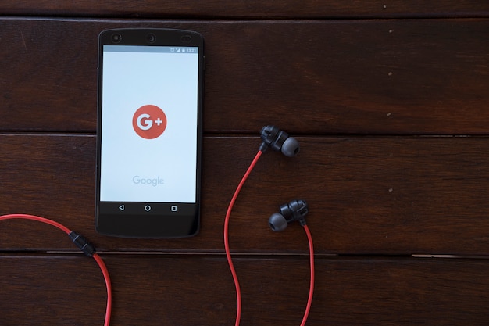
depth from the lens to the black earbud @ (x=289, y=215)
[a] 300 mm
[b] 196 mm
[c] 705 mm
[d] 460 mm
d
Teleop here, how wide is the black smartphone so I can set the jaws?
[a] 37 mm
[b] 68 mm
b
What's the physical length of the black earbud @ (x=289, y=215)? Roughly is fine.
27 mm.
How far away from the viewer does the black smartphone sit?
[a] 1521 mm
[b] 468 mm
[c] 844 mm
b
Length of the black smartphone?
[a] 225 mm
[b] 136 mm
b
